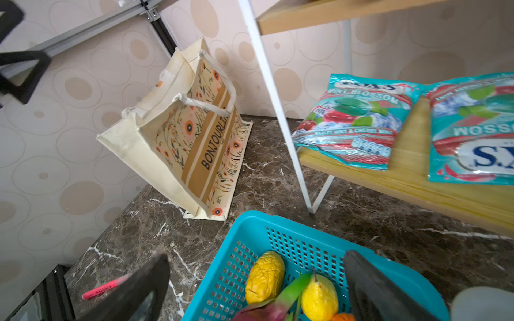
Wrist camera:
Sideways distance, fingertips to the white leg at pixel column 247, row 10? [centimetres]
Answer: left by 0.6
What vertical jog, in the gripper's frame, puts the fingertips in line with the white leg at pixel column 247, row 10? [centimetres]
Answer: up by 12.5
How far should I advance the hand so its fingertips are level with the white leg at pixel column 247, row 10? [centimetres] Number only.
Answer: 13.0
